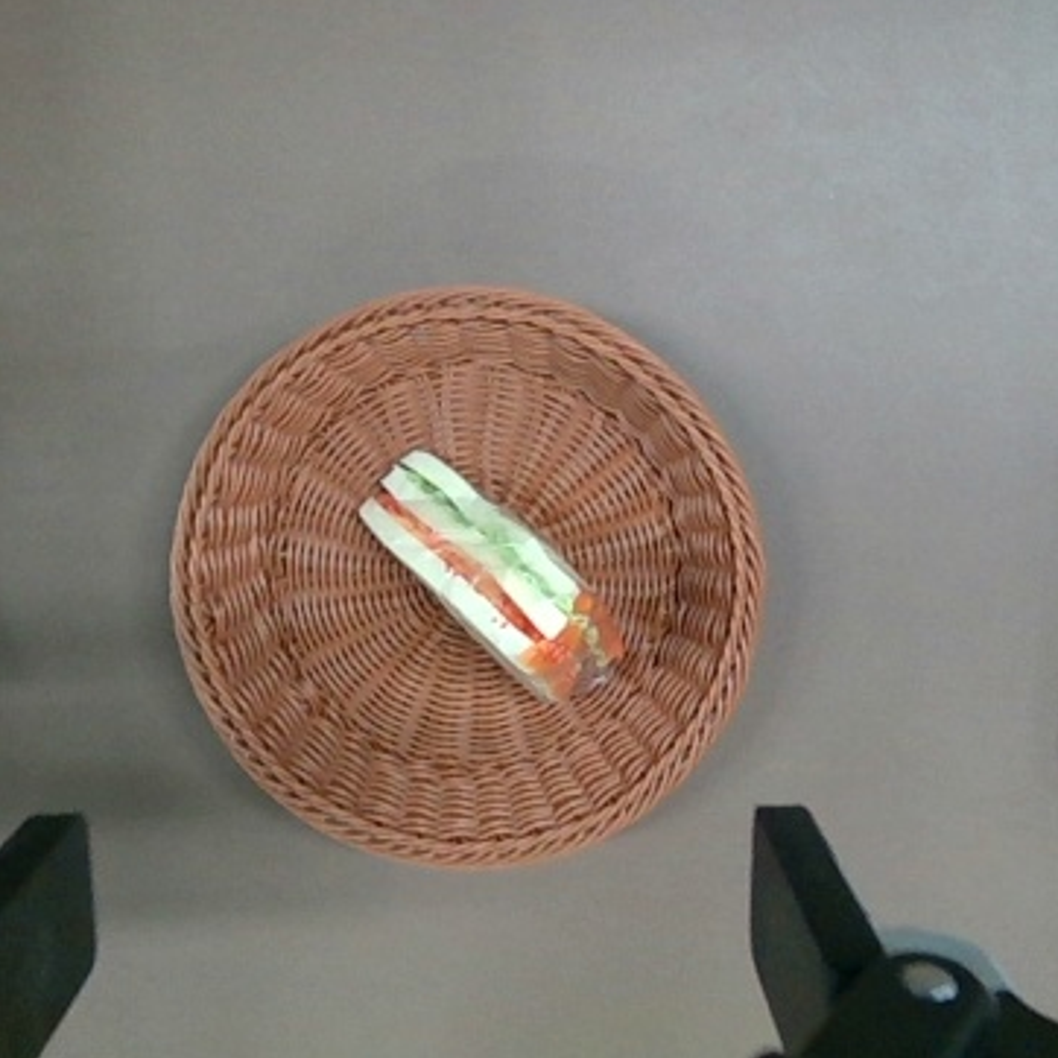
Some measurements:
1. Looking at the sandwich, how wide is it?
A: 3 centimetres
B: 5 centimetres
B: 5 centimetres
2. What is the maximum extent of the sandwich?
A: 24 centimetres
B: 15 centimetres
B: 15 centimetres
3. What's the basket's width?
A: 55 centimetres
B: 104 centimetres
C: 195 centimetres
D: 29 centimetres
D: 29 centimetres
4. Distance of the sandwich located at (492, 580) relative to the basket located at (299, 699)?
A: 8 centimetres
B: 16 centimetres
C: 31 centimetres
B: 16 centimetres
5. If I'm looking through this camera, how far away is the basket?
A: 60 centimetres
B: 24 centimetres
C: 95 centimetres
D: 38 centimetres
A: 60 centimetres
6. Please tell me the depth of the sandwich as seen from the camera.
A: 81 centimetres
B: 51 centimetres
B: 51 centimetres
